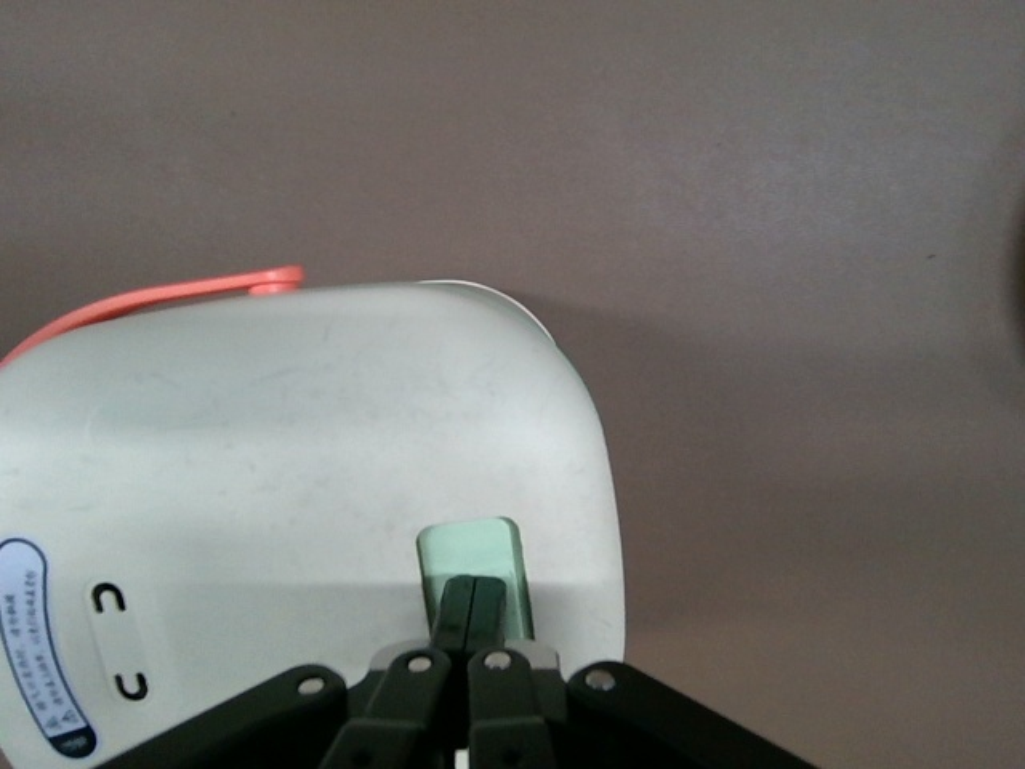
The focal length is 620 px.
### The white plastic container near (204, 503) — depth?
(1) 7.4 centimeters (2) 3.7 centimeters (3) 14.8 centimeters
3

